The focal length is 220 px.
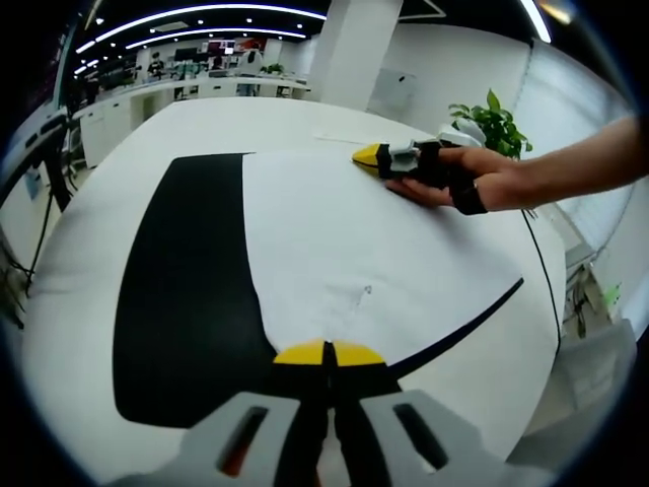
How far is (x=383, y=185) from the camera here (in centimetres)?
29.0

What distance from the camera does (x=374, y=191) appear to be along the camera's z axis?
27.0 centimetres

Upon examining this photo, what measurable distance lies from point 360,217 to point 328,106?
881 millimetres

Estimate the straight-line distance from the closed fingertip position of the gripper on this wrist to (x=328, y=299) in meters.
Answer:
0.035

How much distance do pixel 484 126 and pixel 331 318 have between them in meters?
0.868

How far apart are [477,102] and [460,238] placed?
2734 millimetres

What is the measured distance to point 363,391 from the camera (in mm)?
64

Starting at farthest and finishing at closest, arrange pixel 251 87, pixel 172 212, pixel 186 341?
pixel 251 87 > pixel 172 212 > pixel 186 341

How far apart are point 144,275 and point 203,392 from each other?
0.321 feet

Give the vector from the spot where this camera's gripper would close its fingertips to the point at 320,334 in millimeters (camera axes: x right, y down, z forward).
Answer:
(-7, -2, 9)

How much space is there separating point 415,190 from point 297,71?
7.160m

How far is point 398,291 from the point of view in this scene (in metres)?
0.161

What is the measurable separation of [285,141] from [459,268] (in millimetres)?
344

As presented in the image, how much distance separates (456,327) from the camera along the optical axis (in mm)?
144

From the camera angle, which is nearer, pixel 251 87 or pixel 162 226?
pixel 162 226

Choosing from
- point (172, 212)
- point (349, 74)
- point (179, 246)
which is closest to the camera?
point (179, 246)

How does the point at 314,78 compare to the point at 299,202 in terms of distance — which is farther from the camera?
the point at 314,78

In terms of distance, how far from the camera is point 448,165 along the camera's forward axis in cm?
21.6

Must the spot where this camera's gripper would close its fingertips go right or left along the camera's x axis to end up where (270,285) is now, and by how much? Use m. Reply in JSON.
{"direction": "left", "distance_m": 0.043}

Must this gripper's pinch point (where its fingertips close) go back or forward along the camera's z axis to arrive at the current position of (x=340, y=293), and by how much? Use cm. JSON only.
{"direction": "forward", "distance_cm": 3.4}

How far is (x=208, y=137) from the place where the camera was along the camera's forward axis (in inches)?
12.39

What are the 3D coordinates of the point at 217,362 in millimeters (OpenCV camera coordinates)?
(-63, 69, 97)

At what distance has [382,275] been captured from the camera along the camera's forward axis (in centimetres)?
17.0

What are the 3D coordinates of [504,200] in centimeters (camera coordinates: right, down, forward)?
(18.1, -4.4, 16.0)

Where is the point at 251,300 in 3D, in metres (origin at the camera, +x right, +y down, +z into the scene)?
(-0.050, 0.038, 0.133)

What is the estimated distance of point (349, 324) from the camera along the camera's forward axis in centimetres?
13.4
